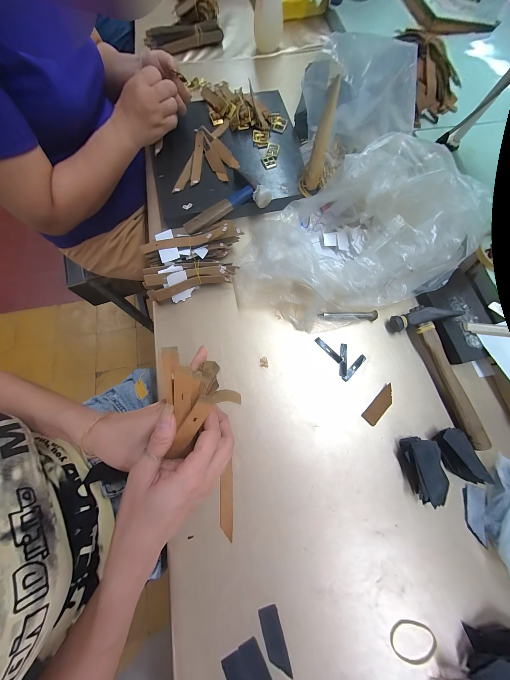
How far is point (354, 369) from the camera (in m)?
0.350
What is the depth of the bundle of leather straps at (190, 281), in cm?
36.8
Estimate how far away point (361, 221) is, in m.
0.293
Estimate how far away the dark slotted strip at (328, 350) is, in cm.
36.2
